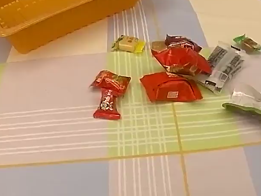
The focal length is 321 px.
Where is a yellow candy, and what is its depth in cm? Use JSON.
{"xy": [129, 44], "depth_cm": 43.3}
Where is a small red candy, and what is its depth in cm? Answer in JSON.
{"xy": [109, 99], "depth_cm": 36.1}
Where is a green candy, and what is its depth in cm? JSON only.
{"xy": [249, 44], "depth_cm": 44.5}
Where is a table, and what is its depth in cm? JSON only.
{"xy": [157, 183], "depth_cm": 31.8}
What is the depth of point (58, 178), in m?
0.316
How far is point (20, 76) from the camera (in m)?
0.405
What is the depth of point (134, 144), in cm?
34.6
